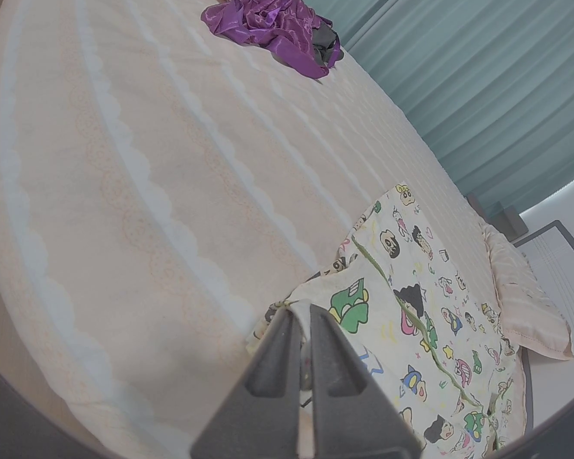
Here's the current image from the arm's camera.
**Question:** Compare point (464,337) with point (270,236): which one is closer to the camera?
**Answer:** point (270,236)

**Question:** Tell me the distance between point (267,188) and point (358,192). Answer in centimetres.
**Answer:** 14.1

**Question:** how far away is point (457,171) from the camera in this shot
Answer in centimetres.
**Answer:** 126.4

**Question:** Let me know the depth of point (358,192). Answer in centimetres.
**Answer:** 28.0

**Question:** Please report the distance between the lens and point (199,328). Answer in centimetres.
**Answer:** 11.4

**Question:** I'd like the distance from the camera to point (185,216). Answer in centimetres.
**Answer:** 13.7

